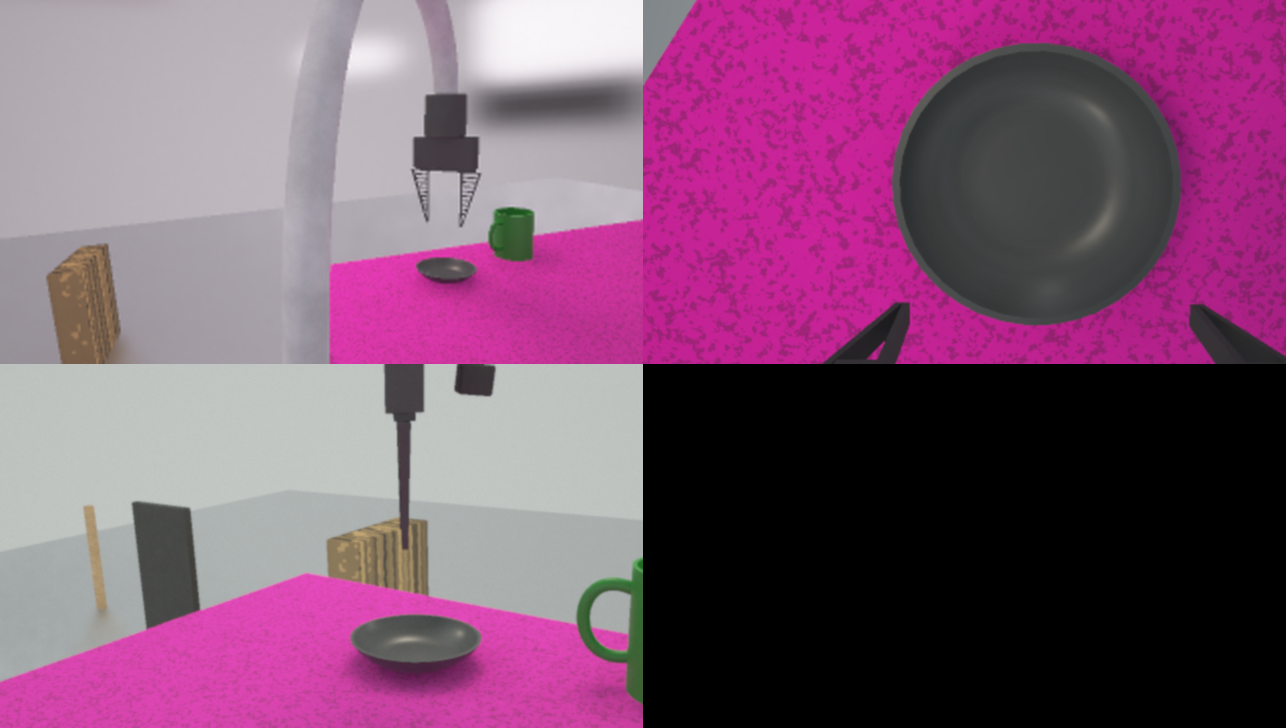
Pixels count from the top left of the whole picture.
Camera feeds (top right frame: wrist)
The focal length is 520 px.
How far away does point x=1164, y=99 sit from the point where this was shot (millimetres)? Approximately 207 millimetres.
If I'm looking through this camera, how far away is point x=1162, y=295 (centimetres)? Approximately 22.6 centimetres.
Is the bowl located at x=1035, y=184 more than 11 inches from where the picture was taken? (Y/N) N.
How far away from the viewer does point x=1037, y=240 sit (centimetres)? Approximately 22.2 centimetres.
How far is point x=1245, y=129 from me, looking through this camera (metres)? Approximately 0.206 metres.
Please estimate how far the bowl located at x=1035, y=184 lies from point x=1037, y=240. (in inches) Approximately 1.0 inches.
